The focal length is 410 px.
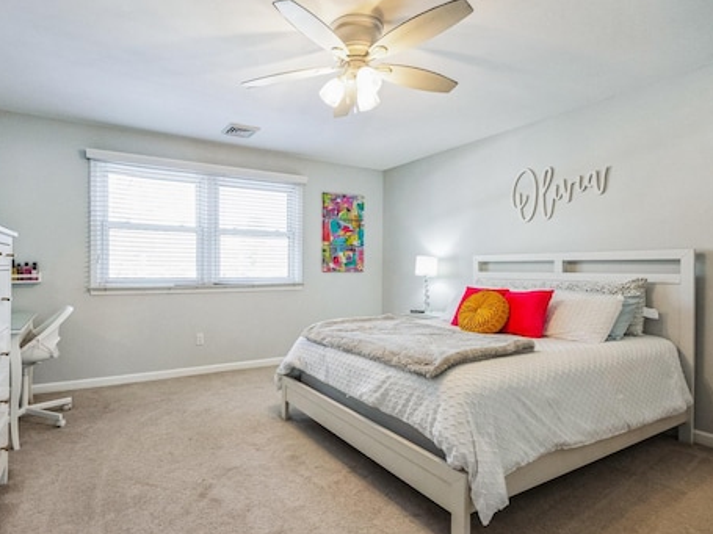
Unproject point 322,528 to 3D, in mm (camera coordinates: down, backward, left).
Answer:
(1099, -1732, 158)

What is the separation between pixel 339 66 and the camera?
2144mm

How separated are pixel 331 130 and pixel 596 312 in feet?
8.39

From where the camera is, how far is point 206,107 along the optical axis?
10.3 ft

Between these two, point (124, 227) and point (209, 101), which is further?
point (124, 227)

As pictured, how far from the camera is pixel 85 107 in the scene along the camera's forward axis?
3031mm

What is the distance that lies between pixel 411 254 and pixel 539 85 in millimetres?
2378

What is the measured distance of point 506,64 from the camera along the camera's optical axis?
268 centimetres

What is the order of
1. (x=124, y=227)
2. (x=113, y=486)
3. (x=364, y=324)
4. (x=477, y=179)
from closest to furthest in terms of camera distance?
(x=113, y=486)
(x=364, y=324)
(x=124, y=227)
(x=477, y=179)

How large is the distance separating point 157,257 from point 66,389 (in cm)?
138

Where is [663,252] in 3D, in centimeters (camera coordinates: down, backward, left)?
(-10, -296, -200)

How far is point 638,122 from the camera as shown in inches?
123

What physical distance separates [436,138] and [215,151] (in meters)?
2.25

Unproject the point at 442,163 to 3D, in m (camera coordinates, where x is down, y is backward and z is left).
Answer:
(-1.14, -4.61, -0.91)

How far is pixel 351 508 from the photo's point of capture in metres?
1.89

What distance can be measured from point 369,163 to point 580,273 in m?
2.62

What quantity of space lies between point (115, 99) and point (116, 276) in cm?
156

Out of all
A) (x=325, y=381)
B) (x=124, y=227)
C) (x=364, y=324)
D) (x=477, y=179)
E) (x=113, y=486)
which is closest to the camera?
(x=113, y=486)

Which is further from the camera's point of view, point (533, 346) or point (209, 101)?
point (209, 101)

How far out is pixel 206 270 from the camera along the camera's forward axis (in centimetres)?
404

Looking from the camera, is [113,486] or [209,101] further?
[209,101]

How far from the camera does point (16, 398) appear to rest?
220cm

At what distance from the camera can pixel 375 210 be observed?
533cm
